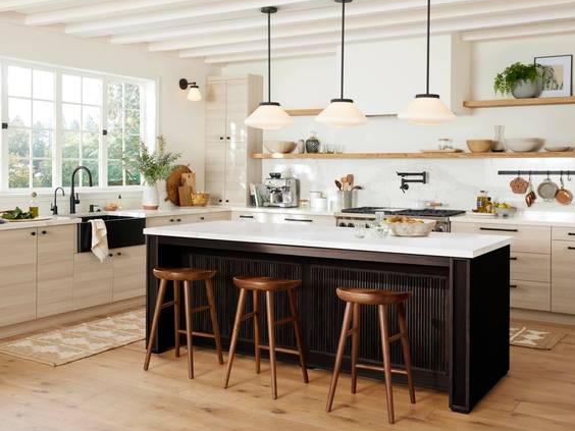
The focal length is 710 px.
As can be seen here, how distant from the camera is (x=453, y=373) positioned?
13.6 feet

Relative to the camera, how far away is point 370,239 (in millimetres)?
4540

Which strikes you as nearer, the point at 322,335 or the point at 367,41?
the point at 322,335

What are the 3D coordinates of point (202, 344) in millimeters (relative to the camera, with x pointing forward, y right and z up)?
(5401, -645, -981)

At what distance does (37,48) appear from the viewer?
6.62 meters

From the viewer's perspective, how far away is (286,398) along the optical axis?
4.29 metres

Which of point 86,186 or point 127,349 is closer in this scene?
point 127,349

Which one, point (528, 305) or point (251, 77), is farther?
point (251, 77)

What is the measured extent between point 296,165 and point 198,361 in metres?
3.82

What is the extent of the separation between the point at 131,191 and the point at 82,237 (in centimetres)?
159

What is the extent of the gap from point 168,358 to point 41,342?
3.63 feet

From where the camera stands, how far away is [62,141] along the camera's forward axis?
706 centimetres

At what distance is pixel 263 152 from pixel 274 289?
4.36m

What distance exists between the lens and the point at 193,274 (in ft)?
15.5

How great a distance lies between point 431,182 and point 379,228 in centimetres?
302

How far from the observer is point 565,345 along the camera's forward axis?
556 cm

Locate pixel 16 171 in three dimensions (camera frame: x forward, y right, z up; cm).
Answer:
(662, -251, 41)

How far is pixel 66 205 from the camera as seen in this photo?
7.01 meters

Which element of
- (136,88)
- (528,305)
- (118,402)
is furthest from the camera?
(136,88)

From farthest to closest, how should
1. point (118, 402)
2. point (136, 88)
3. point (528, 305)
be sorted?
point (136, 88) → point (528, 305) → point (118, 402)

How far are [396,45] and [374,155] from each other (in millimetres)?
1181

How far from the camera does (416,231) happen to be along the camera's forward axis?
15.3 ft

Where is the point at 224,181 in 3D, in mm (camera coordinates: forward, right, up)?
(8544, -752, 404)
